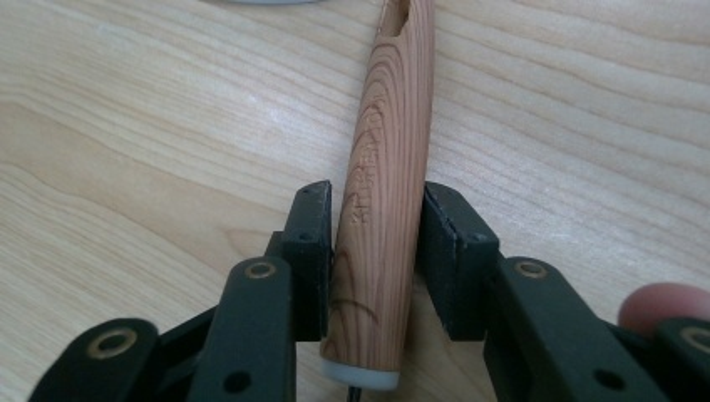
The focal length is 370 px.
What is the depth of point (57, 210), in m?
0.13
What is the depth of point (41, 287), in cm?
12.8
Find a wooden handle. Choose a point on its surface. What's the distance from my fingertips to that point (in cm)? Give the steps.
Where the fingertips would meet: at (382, 221), depth ≈ 11.2 cm
Wooden handle: at (375, 245), depth ≈ 8.2 cm
Forward = object depth - fingertip depth = 8.2 - 11.2 = -3.0 cm
Right of the fingertips ≈ -0.4 cm
Down from the fingertips ≈ 0.4 cm
Total distance = √(forward² + right² + down²) = √((-3.0)² + (-0.4)² + 0.4²) = 3.1 cm
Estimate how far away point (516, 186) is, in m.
0.11
